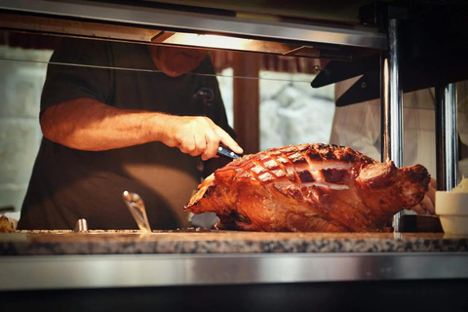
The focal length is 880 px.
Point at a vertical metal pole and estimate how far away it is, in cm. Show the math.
Position in the image: (393, 104)
Opposite edges: (391, 19), (397, 231)
Span in the image = √((397 − 391)² + (231 − 19)²) = 212 px
Actual span ≈ 48.9 cm
Distance = focal length × actual span / span in the image = 880 × 48.9 / 212 = 203.0 cm
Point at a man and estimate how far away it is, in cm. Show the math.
Position in the image: (123, 135)
Opposite edges: (19, 228), (205, 53)
Span in the image = √((205 − 19)² + (228 − 53)²) = 255 px
Actual span ≈ 75.9 cm
Distance = focal length × actual span / span in the image = 880 × 75.9 / 255 = 261.9 cm
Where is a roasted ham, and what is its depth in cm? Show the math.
Position in the image: (310, 190)
Opposite edges: (191, 198), (427, 186)
Span in the image = √((427 − 191)² + (198 − 186)²) = 236 px
Actual span ≈ 48.7 cm
Distance = focal length × actual span / span in the image = 880 × 48.7 / 236 = 181.6 cm
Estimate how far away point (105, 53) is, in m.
2.55
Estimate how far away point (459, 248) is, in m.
1.57
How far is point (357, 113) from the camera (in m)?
2.91
